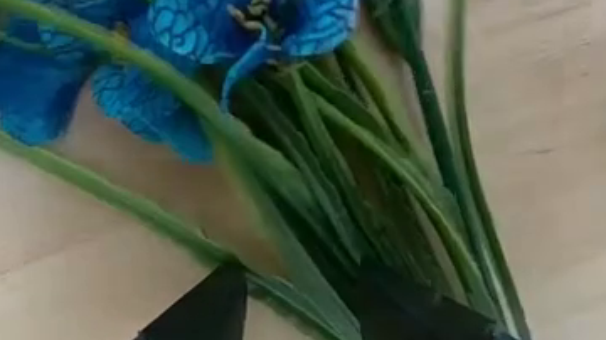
**Question:** Estimate the gripper-frame move that brings the fingertips to the green stems near [428, 196].
**Answer:** Right 2.6 centimeters, up 1.9 centimeters and forward 0.4 centimeters.

**Question:** What's the horizontal offset of the blue flowers near [204, 15] from the tool tip in this view?
**Answer:** Left 1.6 centimeters.

**Question:** What up/down adjustment of the end effector, in its own frame, centers it on the blue flowers near [204, 15]?
**Answer:** Up 5.3 centimeters.

